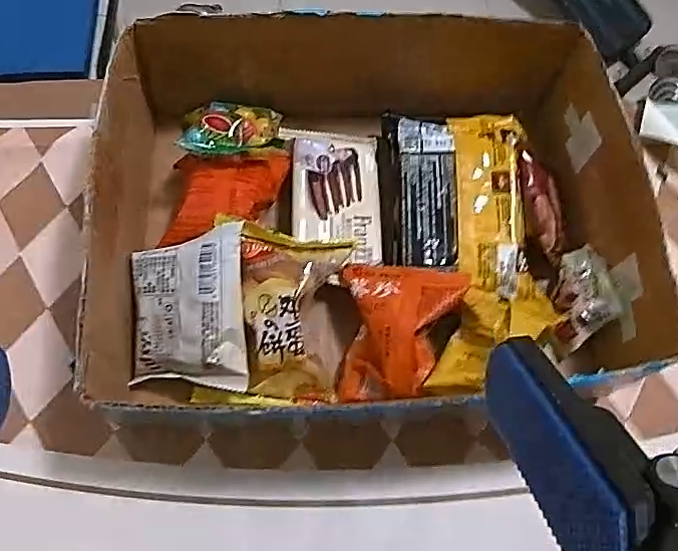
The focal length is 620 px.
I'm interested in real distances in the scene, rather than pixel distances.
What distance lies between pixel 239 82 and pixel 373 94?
0.101 metres

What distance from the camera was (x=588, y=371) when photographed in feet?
1.320

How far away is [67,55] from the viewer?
30.33 inches

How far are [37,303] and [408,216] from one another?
0.849 ft

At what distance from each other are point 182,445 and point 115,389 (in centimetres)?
6.1

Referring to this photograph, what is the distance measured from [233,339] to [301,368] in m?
0.044

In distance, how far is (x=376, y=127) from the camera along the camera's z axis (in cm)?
46.5

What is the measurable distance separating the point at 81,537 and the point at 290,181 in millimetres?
276

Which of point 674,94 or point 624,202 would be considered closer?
point 624,202

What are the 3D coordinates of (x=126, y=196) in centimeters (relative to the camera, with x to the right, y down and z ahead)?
(-13.3, -4.8, 36.8)

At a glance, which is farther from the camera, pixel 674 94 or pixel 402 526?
pixel 674 94

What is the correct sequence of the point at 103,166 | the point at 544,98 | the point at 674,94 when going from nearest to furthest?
the point at 103,166 → the point at 544,98 → the point at 674,94

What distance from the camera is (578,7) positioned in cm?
144.8

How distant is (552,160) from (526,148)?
4.3cm

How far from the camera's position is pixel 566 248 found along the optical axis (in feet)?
1.426

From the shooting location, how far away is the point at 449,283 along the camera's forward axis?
1.218 ft

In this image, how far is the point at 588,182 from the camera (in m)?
0.413

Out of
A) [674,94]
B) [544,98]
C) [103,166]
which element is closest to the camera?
[103,166]

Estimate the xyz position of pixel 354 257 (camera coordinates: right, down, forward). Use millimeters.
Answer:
(10, -11, 393)

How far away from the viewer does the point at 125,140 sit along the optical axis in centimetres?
36.4

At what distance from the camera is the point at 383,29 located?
384 millimetres

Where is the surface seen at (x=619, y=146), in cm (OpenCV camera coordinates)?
(19.0, -7.8, 37.5)
